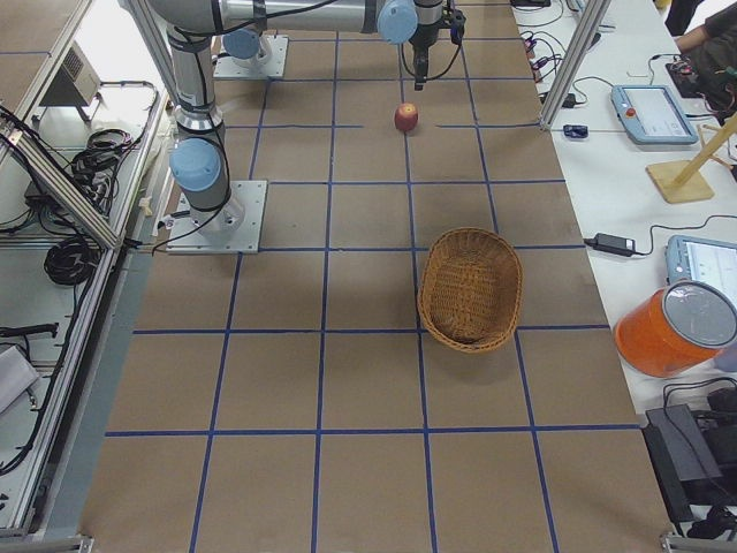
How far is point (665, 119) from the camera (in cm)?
151.0
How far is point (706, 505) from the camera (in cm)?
91.3
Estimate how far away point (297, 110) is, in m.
1.457
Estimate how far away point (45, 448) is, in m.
1.557
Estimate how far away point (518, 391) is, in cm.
98.5
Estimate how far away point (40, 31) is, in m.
1.632
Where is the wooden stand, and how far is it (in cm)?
(683, 181), 136.4 cm
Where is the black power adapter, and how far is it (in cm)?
(605, 243), 125.3 cm
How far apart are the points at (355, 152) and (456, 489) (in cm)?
98.4
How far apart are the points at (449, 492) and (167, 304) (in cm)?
81.1
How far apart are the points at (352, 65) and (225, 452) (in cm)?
135.1
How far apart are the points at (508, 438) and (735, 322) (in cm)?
55.6
